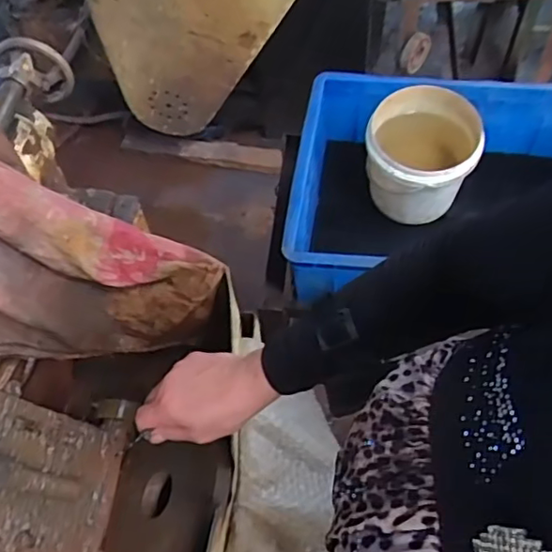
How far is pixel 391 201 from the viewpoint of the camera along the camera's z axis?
0.882 metres

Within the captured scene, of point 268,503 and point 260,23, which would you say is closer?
point 268,503

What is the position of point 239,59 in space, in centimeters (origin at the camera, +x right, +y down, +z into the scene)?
(-9.0, -53.8, 145.7)

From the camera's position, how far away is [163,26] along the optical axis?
137.8 cm

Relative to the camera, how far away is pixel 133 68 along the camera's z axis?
1.500 metres

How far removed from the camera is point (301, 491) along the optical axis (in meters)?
0.664

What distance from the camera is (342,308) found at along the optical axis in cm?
50.6

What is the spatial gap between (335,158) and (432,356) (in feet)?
2.350

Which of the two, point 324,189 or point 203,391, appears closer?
point 203,391

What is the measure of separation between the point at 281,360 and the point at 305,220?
35.8 centimetres

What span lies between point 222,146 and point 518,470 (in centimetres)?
167.7

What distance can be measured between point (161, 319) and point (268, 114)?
1.294 meters

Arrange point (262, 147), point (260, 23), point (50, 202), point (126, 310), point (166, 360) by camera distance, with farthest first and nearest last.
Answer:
1. point (262, 147)
2. point (260, 23)
3. point (166, 360)
4. point (126, 310)
5. point (50, 202)

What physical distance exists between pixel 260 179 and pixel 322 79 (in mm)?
930

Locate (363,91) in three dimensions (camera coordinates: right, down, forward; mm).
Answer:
(141, -296, 939)

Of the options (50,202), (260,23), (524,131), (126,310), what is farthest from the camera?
(260,23)

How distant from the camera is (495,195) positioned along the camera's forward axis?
0.955m

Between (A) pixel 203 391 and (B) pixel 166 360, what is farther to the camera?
(B) pixel 166 360

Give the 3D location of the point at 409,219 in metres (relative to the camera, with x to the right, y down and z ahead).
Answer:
(0.212, -0.090, 0.929)

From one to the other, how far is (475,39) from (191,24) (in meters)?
1.240

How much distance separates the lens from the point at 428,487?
0.311 metres

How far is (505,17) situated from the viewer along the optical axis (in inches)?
82.88

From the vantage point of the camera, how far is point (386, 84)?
92.9cm
